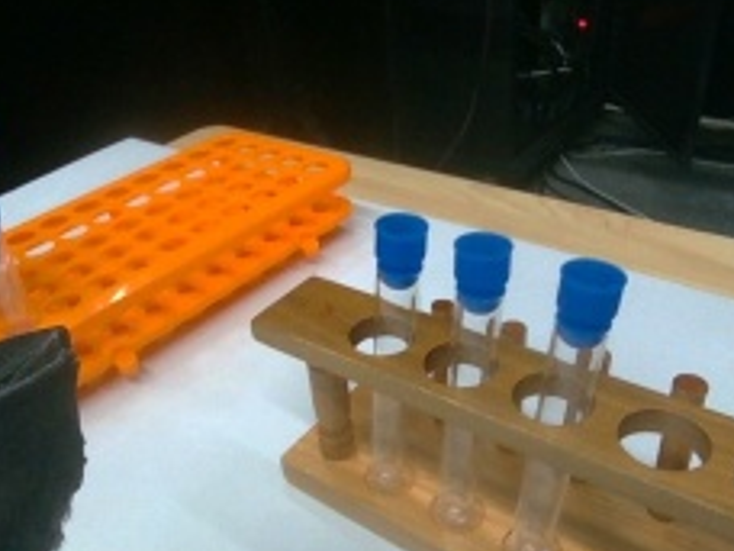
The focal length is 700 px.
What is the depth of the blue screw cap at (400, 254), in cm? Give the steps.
Physical span ≈ 2.2 cm
Opposite edges: (400, 214), (400, 288)
Apparent span = 288 − 214 = 74 px
Depth = focal length × physical span ÷ apparent span = 700 × 2.2 ÷ 74 = 20.8 cm
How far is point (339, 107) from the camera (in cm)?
165.8
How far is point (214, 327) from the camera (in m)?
0.392
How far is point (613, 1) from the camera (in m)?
1.900
